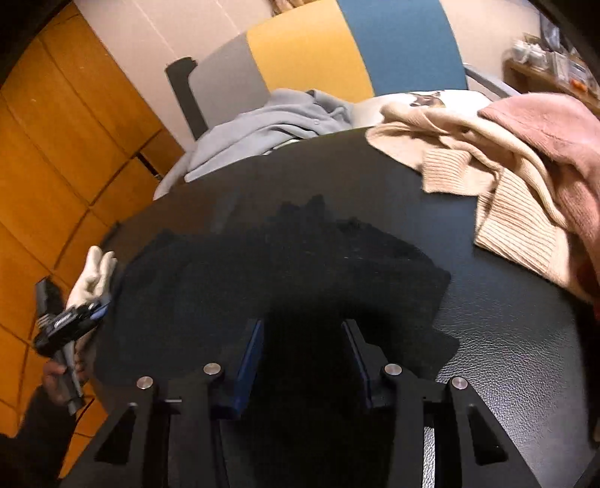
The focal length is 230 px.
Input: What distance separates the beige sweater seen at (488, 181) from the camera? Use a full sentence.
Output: The estimated depth of the beige sweater seen at (488, 181) from the camera is 16.6 cm.
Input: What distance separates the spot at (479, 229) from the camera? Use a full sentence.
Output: The estimated depth of the spot at (479, 229) from the camera is 14.9 cm.
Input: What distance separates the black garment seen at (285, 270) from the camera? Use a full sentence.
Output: The estimated depth of the black garment seen at (285, 270) from the camera is 19.4 cm.
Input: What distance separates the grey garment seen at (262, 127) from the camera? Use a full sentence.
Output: The estimated depth of the grey garment seen at (262, 127) from the camera is 63.3 cm.
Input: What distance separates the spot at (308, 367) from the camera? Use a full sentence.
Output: The estimated depth of the spot at (308, 367) from the camera is 14.3 cm.
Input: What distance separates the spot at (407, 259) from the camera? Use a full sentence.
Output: The estimated depth of the spot at (407, 259) from the camera is 16.6 cm.
